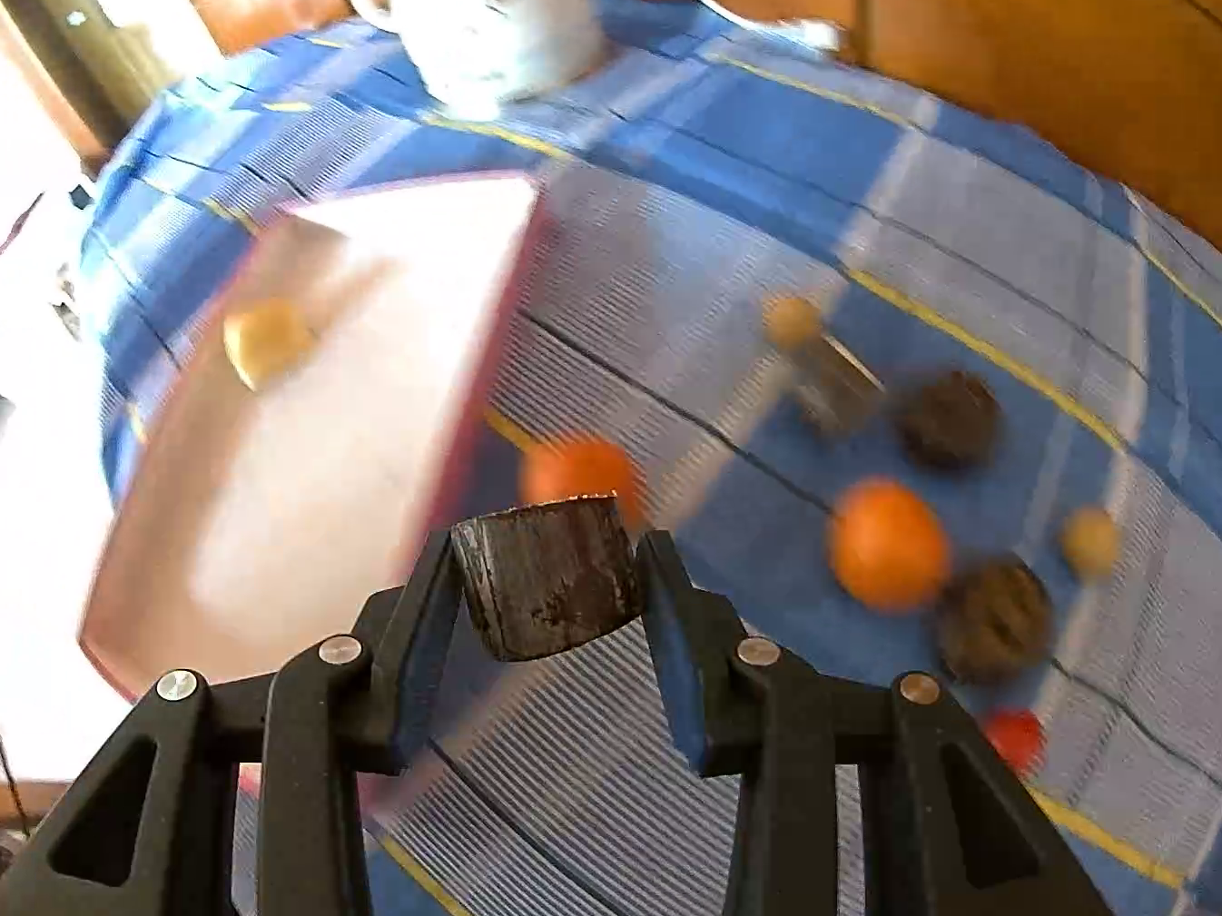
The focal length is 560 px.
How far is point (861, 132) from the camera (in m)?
0.278
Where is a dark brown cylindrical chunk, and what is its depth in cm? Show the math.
Position in the image: (551, 578)
Opposite edges: (465, 598), (633, 557)
Apparent size = sqrt((633 - 465)^2 + (598 - 557)^2) = 173 px
Real size ≈ 3.3 cm
Depth = focal length * real size / apparent size = 560 * 3.3 / 173 = 10.7 cm
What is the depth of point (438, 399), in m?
0.241
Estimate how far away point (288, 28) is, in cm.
84.4
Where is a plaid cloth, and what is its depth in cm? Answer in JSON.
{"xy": [713, 172], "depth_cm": 28.0}
